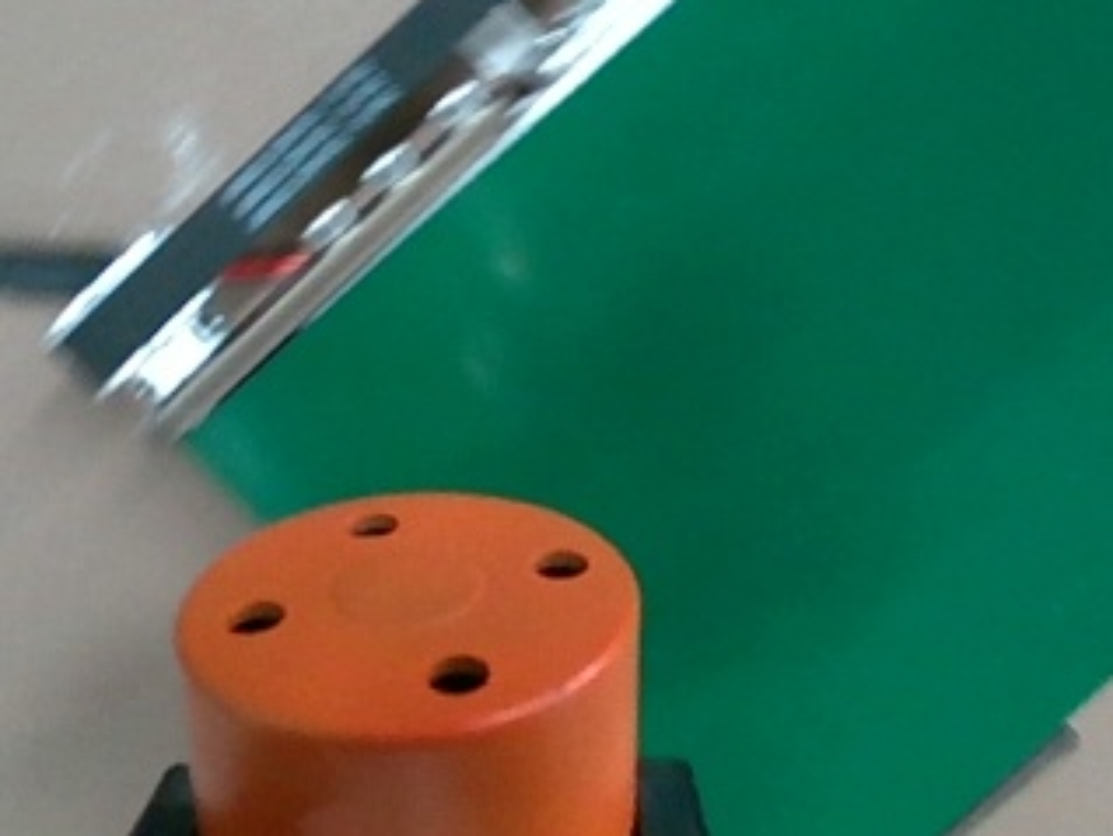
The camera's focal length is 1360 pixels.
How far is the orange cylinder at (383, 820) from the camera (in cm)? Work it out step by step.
Physical size ≈ 4.2 cm
Edge pixels: (197, 820), (631, 820)
Apparent size = 631 − 197 = 434 px
Distance = focal length × physical size ÷ apparent size = 1360 × 4.2 ÷ 434 = 13.2 cm
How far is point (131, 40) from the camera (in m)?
0.272
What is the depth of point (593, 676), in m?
0.125
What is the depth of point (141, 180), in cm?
27.7
